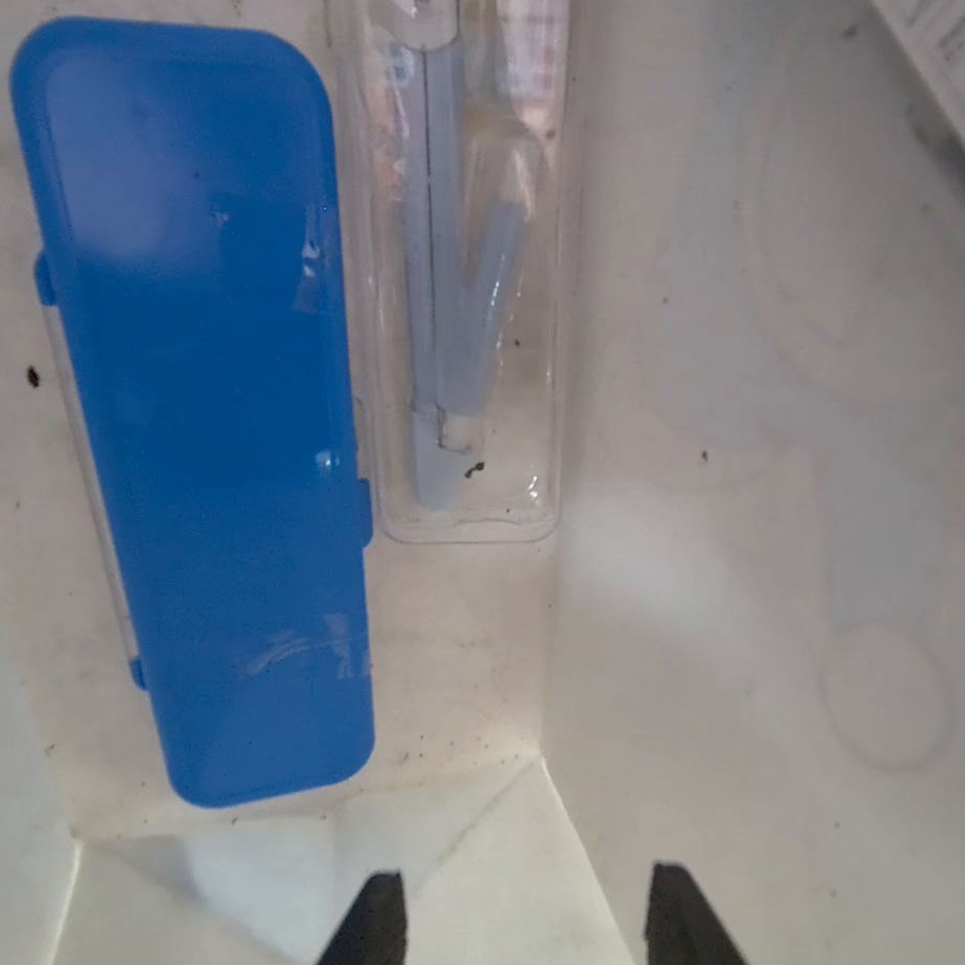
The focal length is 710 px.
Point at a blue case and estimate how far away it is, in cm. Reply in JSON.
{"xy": [177, 127], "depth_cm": 13.8}
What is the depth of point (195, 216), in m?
0.144
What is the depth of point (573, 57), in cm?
13.9
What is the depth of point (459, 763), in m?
0.259
